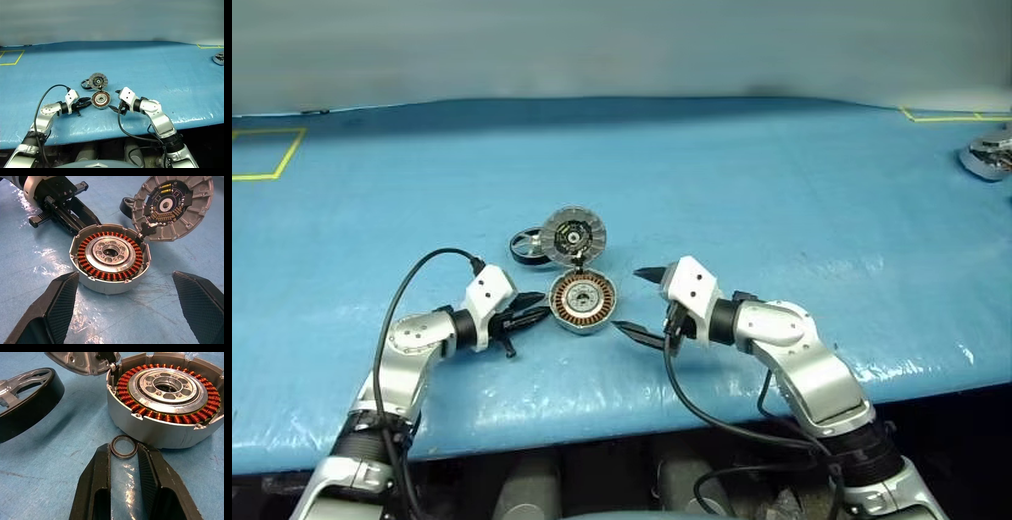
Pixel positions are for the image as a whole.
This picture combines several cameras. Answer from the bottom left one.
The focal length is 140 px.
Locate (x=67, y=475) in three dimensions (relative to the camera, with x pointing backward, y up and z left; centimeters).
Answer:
(-9.4, -2.6, 3.0)

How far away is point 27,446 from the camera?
4.22 inches

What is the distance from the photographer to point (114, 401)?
0.10 meters

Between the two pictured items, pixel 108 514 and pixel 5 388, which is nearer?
pixel 108 514

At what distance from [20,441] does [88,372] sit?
0.08 m

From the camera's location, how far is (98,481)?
62mm

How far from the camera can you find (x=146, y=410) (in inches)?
3.82

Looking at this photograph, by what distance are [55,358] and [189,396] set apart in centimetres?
10.2

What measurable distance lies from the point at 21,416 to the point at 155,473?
0.08m

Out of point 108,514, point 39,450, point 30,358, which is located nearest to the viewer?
point 108,514

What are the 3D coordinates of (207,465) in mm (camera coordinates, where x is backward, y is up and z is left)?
(-98, -20, -68)

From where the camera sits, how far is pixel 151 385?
106 millimetres

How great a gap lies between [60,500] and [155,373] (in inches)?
4.73

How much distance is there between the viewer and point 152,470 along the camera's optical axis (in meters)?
0.07

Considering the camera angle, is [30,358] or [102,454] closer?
[102,454]

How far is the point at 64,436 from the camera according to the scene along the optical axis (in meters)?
0.11

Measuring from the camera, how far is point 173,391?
115 mm

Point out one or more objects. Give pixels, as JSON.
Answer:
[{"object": "thin metal ring", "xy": [123, 449]}]
